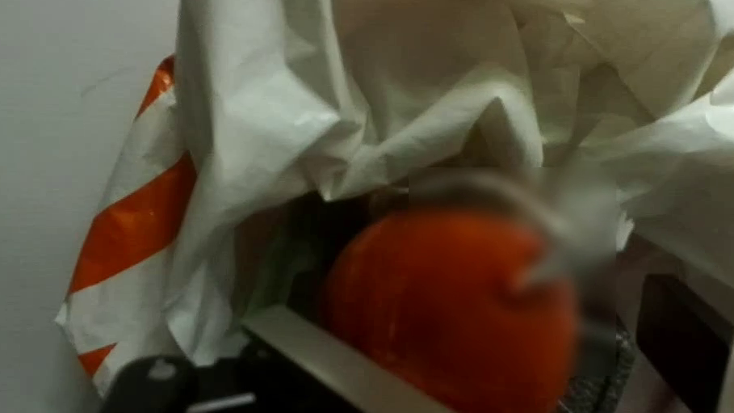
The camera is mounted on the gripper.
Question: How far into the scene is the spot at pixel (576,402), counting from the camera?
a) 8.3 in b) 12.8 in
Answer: a

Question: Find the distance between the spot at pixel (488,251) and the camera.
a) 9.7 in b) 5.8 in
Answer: b

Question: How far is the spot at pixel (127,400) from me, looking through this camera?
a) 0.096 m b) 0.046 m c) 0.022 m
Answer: a

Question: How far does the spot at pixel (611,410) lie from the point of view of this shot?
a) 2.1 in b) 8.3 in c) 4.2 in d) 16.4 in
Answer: b

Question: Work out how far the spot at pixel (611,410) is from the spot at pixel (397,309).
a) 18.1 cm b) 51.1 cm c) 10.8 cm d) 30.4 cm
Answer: c

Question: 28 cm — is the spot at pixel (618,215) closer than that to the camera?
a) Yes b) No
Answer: a

